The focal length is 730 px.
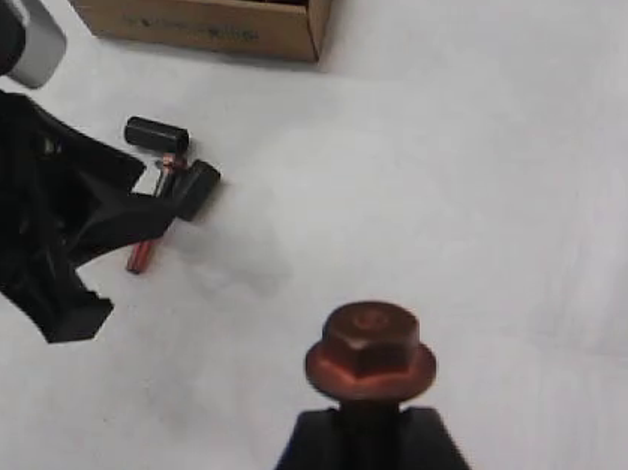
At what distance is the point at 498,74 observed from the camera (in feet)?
1.460

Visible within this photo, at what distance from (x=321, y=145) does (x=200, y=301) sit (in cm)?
11.6

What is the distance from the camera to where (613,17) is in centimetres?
44.9

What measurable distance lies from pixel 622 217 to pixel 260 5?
0.237 m

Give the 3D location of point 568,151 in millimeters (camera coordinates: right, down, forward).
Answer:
(148, -48, 422)

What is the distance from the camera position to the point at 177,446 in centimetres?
39.1

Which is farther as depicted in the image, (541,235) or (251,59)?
(251,59)

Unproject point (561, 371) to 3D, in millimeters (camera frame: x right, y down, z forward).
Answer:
(130, 72, 381)

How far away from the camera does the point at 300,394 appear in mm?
393

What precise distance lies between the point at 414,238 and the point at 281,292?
0.081 meters

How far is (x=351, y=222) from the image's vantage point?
1.388 ft

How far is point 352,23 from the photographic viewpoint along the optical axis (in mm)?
469

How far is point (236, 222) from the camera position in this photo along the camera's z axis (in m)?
0.431

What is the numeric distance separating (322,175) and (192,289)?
0.099 m

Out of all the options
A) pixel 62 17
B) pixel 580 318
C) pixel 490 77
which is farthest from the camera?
pixel 62 17

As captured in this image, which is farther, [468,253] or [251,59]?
[251,59]

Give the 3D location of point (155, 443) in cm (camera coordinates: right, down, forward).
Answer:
(-8.2, 10.9, 39.3)

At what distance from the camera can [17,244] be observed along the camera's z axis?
269 mm

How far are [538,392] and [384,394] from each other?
12.02 inches

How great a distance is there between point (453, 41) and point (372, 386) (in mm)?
391

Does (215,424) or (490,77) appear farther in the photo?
(490,77)

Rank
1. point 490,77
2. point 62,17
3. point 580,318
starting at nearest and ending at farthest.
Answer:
1. point 580,318
2. point 490,77
3. point 62,17

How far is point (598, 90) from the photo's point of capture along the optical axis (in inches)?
17.07
